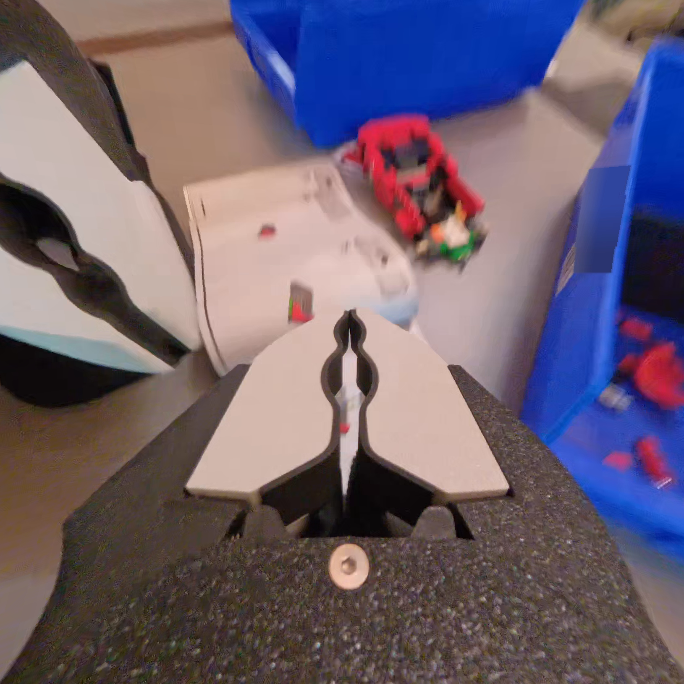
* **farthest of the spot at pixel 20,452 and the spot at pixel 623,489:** spot at pixel 20,452
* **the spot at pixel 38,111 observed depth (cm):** 9.8
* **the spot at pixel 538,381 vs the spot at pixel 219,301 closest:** spot at pixel 538,381
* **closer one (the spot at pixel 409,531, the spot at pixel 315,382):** spot at pixel 315,382
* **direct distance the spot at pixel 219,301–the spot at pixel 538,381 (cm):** 19.0
